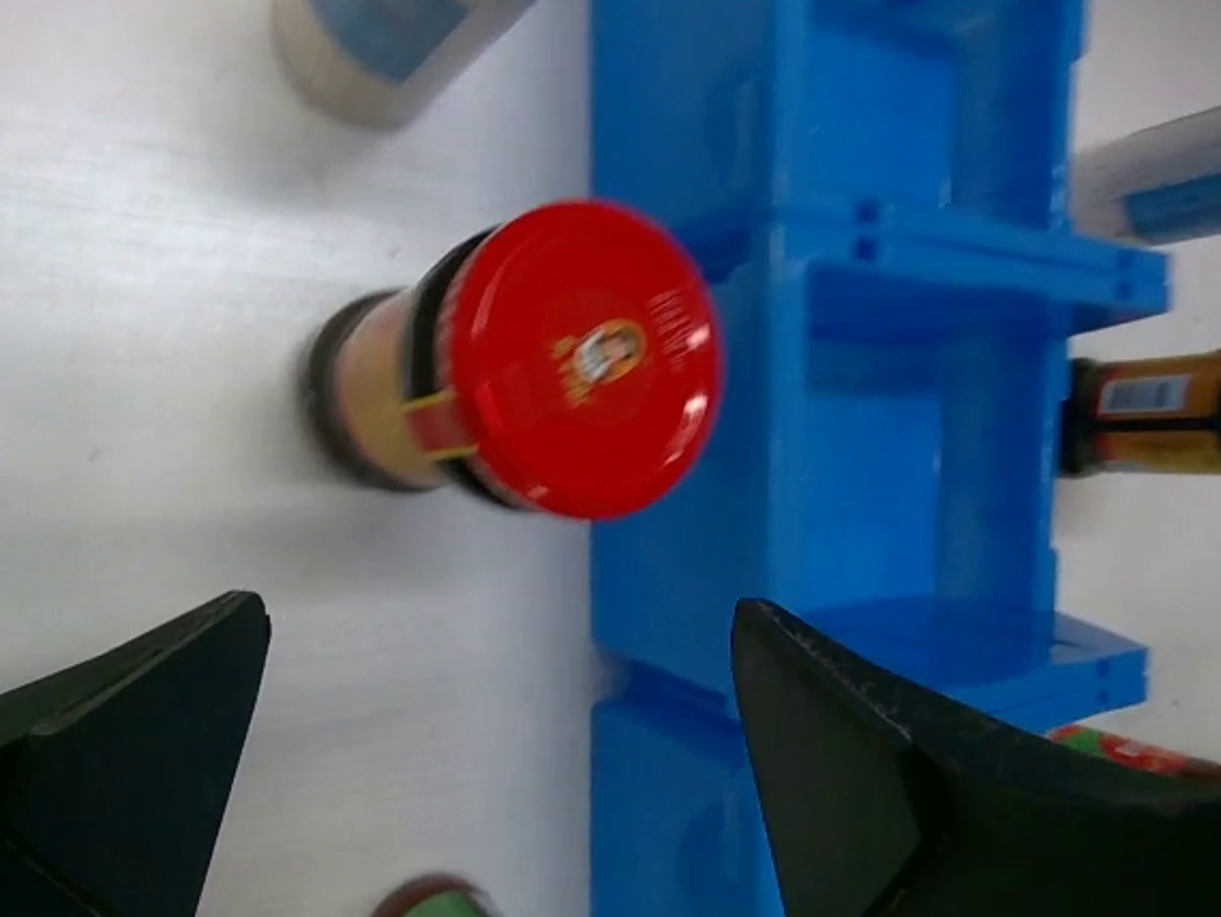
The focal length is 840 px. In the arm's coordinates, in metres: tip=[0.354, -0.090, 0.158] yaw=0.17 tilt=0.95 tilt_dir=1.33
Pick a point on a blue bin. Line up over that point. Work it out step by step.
Blue bin: at (851, 157)
Going straight down, the gripper lands at: (292, 553)
Error right in the image ≈ 0.253 m
Error up in the image ≈ 0.175 m
Image right, in the arm's axes = (cos(yaw), sin(yaw)) = (cos(0.17), sin(0.17)) = (0.986, 0.169)
Image up, in the arm's axes = (-sin(yaw), cos(yaw)) = (-0.169, 0.986)
Move = error right × image right + error up × image up = 0.253 × (0.986, 0.169) + 0.175 × (-0.169, 0.986) = (0.220, 0.215) m
New position = tip + move = (0.354, -0.090) + (0.220, 0.215) = (0.574, 0.125) m
Length of the move = √(0.220² + 0.215²) = 0.308 m
Lined up already (within 0.02 m)? 0.308 ≥ 0.02, so no
